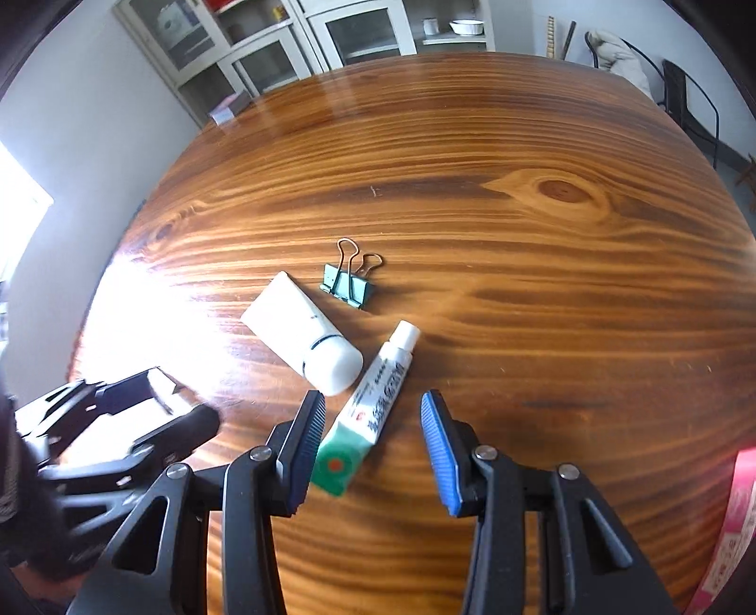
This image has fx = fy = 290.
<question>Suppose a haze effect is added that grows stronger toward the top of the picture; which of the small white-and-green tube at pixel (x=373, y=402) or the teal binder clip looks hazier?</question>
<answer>the teal binder clip</answer>
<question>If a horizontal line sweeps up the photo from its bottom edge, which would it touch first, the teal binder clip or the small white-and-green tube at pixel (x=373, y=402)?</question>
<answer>the small white-and-green tube</answer>
